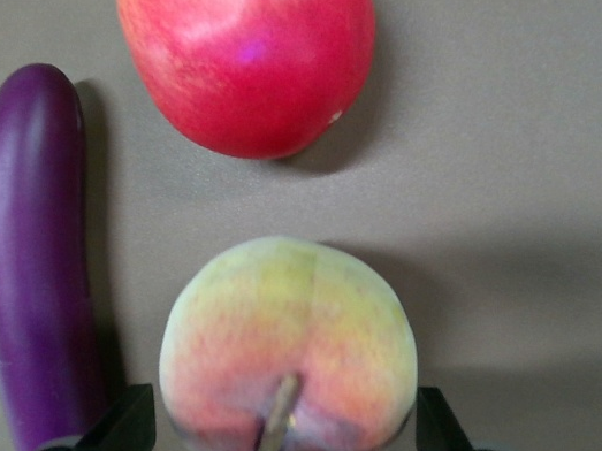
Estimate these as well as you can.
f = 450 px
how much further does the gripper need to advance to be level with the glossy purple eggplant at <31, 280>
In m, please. Roughly 0.014 m.
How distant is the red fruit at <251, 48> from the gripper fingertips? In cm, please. Close to 11.9 cm.
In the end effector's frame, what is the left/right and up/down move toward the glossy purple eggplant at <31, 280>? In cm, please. It's 10.1 cm to the left and 4.1 cm up.
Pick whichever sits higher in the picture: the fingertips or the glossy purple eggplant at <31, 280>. The glossy purple eggplant at <31, 280> is higher in the picture.
